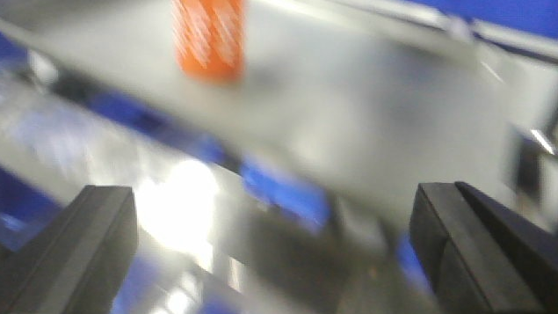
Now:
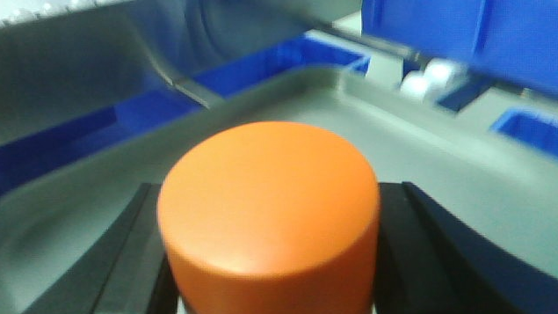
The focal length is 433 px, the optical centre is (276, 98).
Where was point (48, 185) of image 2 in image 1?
[23, 6]
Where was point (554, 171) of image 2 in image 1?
[337, 4]
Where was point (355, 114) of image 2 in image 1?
out of view
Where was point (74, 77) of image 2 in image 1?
out of view
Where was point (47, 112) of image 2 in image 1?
out of view
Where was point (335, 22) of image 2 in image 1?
out of view
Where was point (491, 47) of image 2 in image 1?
out of view
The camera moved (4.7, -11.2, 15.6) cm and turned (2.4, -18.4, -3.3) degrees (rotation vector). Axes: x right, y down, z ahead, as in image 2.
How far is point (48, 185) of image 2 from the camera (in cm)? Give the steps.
Same point in image 1: (23, 6)
Lens distortion: small
Without the rotation = (23, 6) rotated by (-2.4, 18.4, 3.3) degrees = (190, 26)
Shift in y = 26 − 185 = -159 px
Pixels from centre = 26 − 98 = -72 px
Depth = (focal length × move down − pixels from centre × move ahead) ÷ shift = (433 × (-11.2) − (-72) × 15.6) ÷ (-159) = (-4849.6 − (-1123.2)) ÷ (-159) = -3726.4 ÷ (-159) = 23.4 cm
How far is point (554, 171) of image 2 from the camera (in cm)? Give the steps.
Same point in image 1: (337, 4)
Lens distortion: small
Without the rotation = (337, 4) rotated by (-2.4, 18.4, 3.3) degrees = (495, 22)
Shift in y = 22 − 171 = -149 px
Pixels from centre = 22 − 98 = -76 px
Depth = (focal length × move down − pixels from centre × move ahead) ÷ shift = (433 × (-11.2) − (-76) × 15.6) ÷ (-149) = (-4849.6 − (-1185.6)) ÷ (-149) = -3664 ÷ (-149) = 24.6 cm
